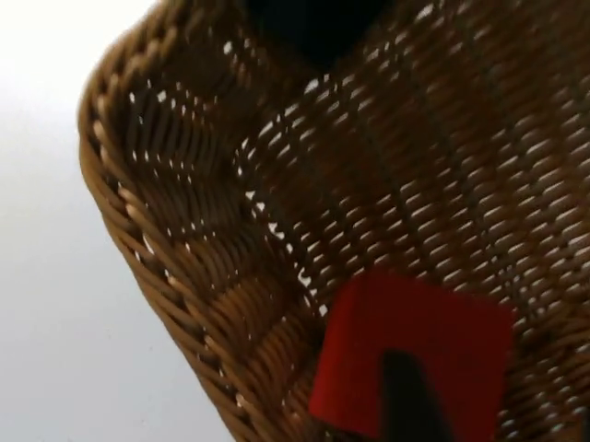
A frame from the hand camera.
what depth is the spot at pixel 72,246 at
[centimetres] Digits only. 31.1
depth from camera for the spot at pixel 63,68
[centimetres] Digits only. 33.5
Can you tell how far the spot at pixel 67,400 is from the camera? [centimetres] Digits only. 29.4
